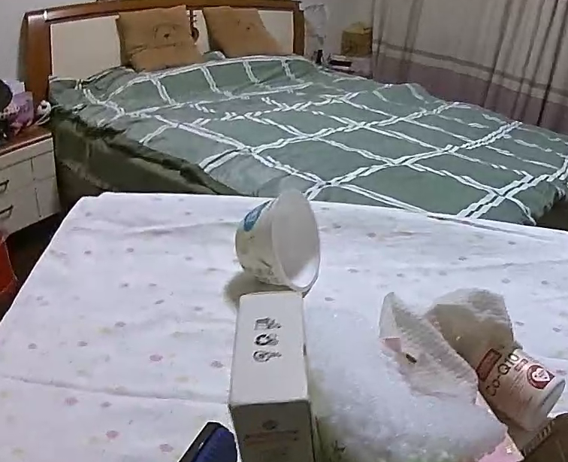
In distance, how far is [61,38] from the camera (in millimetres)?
1943

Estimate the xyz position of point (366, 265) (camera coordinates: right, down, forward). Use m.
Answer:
(0.085, 0.036, 0.471)

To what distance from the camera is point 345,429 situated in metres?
0.213

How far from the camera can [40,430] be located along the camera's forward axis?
270mm

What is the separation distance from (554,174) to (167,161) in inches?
50.45

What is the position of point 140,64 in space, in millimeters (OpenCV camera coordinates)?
(-753, -839, 2150)

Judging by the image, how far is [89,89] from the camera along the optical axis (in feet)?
6.554

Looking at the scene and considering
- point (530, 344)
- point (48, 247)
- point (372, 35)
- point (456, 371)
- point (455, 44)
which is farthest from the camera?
point (372, 35)

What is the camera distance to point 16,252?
1819 mm

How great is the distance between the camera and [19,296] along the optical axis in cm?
40.4

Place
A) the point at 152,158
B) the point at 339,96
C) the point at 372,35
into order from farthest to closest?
1. the point at 372,35
2. the point at 339,96
3. the point at 152,158

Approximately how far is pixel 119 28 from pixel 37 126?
2.194 feet

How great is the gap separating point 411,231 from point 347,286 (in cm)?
12.7

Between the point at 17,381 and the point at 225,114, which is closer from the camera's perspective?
the point at 17,381

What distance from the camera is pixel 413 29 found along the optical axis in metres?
3.179

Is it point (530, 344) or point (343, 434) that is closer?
point (343, 434)

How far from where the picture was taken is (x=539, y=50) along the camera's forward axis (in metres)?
2.618

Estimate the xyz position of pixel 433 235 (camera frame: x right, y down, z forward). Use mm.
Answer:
(170, 3, 511)

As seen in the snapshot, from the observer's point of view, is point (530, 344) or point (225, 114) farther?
point (225, 114)

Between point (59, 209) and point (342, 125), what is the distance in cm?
128.6

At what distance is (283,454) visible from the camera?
0.165 metres

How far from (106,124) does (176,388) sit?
1.529m

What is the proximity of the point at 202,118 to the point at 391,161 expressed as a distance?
73.2 centimetres
